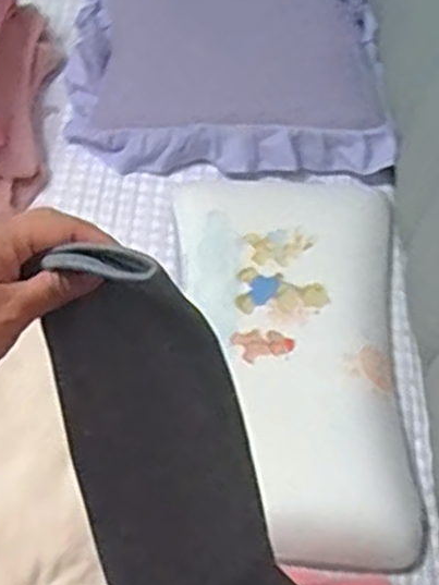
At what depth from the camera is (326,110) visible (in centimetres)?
110.8

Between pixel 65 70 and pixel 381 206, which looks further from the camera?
pixel 65 70

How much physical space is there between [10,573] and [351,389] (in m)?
0.395

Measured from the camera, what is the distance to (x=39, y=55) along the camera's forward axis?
1.182 metres

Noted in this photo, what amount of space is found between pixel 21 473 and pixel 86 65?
645mm

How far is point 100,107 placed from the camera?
44.99 inches

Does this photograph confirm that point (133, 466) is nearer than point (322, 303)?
Yes

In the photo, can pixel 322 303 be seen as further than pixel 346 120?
No

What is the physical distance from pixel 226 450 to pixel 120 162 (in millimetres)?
632

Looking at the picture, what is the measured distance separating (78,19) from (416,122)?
0.624m

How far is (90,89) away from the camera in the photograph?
116.4 cm

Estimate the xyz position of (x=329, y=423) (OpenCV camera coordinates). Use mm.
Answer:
(116, 137, 863)

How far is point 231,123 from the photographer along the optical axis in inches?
42.69

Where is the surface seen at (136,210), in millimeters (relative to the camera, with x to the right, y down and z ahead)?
(-114, -113, 1083)

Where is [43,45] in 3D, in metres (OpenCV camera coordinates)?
(-0.273, -0.382, 1.184)

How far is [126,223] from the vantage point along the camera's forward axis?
3.518 feet

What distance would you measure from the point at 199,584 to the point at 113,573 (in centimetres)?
7.1

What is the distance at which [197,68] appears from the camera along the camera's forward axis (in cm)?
123.7

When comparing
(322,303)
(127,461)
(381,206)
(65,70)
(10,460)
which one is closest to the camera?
(127,461)

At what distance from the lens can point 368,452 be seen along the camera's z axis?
86.3 centimetres

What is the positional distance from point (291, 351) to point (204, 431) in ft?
1.246

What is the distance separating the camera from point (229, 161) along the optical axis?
3.590ft

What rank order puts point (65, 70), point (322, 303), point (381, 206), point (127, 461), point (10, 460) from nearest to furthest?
1. point (127, 461)
2. point (10, 460)
3. point (322, 303)
4. point (381, 206)
5. point (65, 70)
